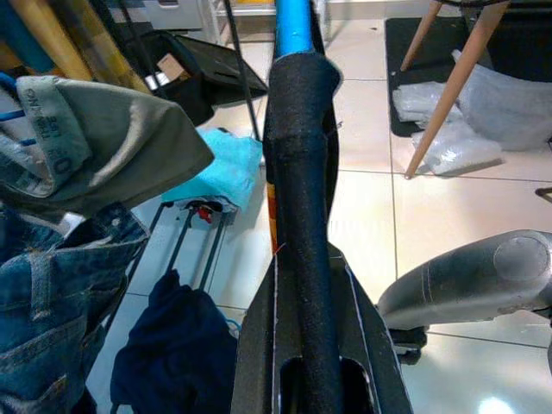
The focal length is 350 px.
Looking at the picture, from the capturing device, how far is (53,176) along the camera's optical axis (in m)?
0.37

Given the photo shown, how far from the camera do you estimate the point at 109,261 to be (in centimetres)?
33.8

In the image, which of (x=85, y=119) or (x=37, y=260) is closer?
(x=37, y=260)

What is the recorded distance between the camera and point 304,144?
7.2 cm

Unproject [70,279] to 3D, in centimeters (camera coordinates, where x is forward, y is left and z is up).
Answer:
(29.2, 17.4, -6.2)

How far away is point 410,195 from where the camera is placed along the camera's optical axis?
1.29m

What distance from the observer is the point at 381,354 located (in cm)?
6.6

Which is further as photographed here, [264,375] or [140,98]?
[140,98]

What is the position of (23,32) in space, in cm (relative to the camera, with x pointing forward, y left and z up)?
(49.8, 36.3, 24.8)

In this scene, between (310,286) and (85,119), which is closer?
(310,286)

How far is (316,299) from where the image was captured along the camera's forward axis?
0.218ft

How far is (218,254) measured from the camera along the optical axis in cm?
121.4

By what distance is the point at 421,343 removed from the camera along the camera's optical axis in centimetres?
65.3

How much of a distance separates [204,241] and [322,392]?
122.5 cm

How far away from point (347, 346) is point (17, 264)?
27.9 centimetres

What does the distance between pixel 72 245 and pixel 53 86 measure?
162mm

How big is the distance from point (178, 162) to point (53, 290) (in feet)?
0.68
